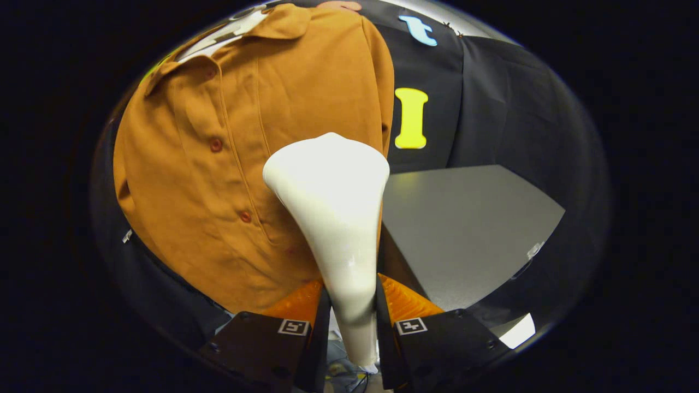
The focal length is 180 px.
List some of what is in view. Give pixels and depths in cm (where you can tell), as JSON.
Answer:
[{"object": "shirt", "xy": [218, 163], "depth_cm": 13.3}, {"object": "steamer", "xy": [333, 208]}]

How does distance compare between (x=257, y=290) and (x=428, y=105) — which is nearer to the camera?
(x=257, y=290)

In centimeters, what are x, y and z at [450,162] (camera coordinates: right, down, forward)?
(55.4, -26.9, 88.9)

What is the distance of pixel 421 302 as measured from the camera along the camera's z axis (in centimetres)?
9.0

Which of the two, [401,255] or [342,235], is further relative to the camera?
[401,255]

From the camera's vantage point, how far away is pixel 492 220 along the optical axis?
0.235 m

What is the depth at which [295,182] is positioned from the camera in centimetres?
11.5

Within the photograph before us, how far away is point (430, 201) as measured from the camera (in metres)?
0.289

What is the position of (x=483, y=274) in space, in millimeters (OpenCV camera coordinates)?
(158, 98, 159)

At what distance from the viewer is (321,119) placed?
0.496ft

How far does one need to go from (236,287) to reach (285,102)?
0.960 feet

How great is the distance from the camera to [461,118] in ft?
2.331

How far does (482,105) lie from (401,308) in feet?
3.447

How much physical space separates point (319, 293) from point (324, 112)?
177mm

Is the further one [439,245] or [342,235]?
[439,245]

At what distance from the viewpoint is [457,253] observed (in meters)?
0.193

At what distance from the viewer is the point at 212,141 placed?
0.119 m

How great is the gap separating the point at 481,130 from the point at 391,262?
933mm
